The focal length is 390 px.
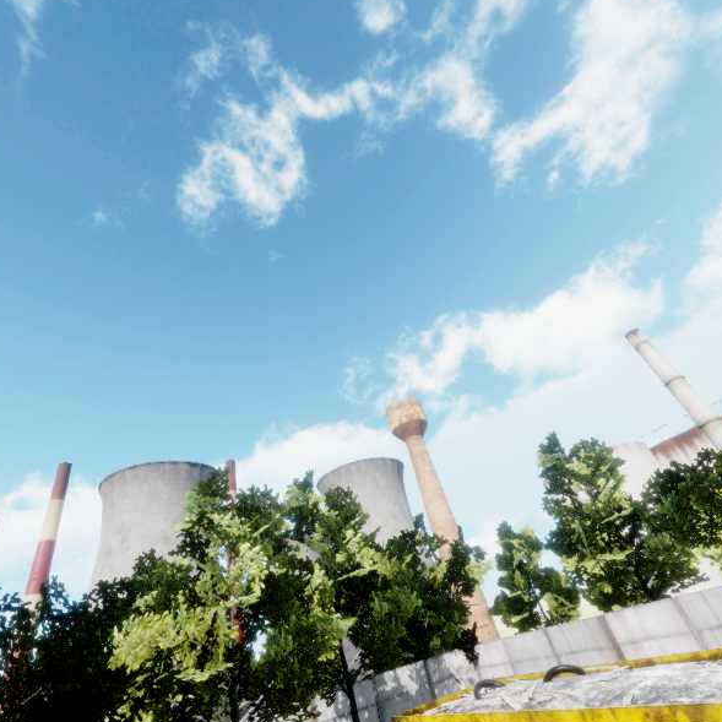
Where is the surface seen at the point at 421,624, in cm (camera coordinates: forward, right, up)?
(1970, 296, -1316)

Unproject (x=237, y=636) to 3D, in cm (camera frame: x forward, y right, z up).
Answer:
(1043, -329, -733)

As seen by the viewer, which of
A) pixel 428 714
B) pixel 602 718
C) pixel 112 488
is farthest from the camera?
pixel 112 488

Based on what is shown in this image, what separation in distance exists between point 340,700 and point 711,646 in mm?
13793

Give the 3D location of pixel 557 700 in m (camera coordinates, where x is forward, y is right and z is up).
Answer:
(9.93, 4.87, -8.49)

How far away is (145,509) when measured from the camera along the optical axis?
74138mm

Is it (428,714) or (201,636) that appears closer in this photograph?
(201,636)

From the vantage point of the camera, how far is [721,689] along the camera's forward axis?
7.62m

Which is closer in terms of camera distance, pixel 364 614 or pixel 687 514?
pixel 364 614

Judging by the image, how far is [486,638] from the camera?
56.2m

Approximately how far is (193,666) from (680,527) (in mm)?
16941

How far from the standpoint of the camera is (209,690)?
9.63 meters

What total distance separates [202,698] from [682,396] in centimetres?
4529

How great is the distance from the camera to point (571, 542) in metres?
17.3

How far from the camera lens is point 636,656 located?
1398 centimetres

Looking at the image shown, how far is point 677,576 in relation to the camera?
631 inches

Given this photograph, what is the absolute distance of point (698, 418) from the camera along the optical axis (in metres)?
37.0

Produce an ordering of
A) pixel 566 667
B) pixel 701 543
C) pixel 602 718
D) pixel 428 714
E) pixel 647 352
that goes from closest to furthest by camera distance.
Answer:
1. pixel 602 718
2. pixel 566 667
3. pixel 428 714
4. pixel 701 543
5. pixel 647 352

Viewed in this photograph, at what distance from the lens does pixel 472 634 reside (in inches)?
799

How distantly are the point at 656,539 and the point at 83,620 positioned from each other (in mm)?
21026

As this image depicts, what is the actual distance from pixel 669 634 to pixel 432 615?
34.2 ft

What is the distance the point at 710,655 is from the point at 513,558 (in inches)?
532

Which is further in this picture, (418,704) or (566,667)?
(418,704)
